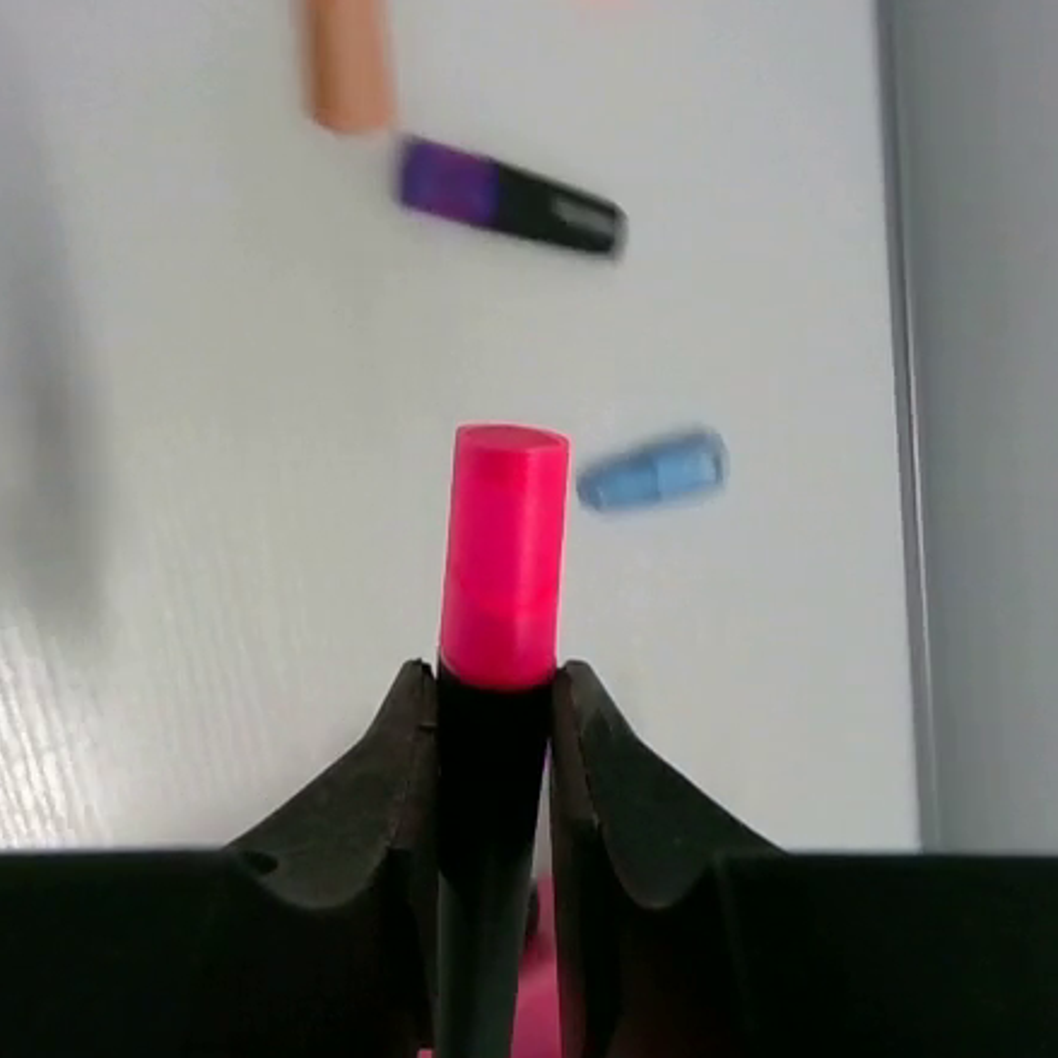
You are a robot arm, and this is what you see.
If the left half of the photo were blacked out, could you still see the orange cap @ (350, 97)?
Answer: no
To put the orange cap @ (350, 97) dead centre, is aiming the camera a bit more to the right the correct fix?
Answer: no
